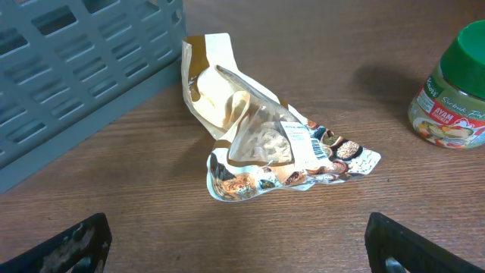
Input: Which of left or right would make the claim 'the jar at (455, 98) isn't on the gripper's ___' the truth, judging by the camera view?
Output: left
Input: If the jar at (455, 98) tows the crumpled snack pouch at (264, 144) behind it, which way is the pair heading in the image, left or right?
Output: right
